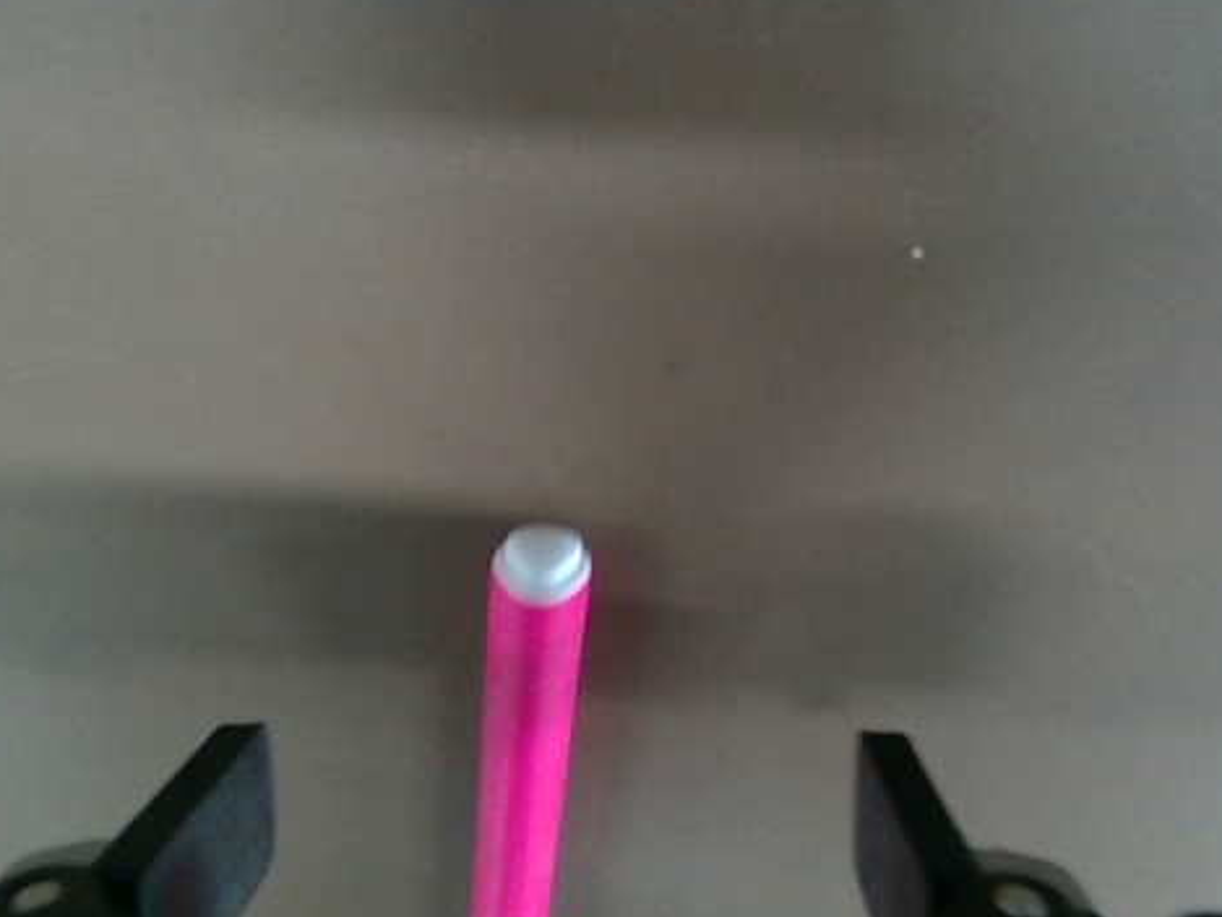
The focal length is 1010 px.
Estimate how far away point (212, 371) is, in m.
0.154
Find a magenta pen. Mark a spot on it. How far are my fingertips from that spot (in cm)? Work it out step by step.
Where the fingertips would meet: at (573, 754), depth ≈ 16.4 cm
Magenta pen: at (527, 780), depth ≈ 17.9 cm
Ahead = object depth − fingertip depth = 17.9 − 16.4 = 1.5 cm
Right of the fingertips ≈ -0.9 cm
Down from the fingertips ≈ 1.0 cm
Total distance = √(ahead² + right² + down²) = √(1.5² + (-0.9)² + 1.0²) = 2.0 cm
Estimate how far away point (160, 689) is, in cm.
18.4
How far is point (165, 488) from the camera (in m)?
0.164
